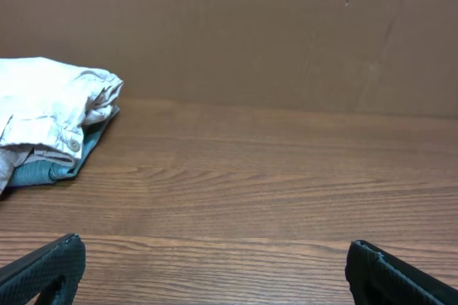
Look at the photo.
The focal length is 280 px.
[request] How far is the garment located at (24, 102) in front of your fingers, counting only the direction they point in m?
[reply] ~0.263 meters
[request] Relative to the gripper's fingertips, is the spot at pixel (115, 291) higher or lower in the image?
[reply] lower
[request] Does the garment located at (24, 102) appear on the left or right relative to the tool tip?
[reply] left
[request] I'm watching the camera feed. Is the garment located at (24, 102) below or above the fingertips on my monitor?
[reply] above
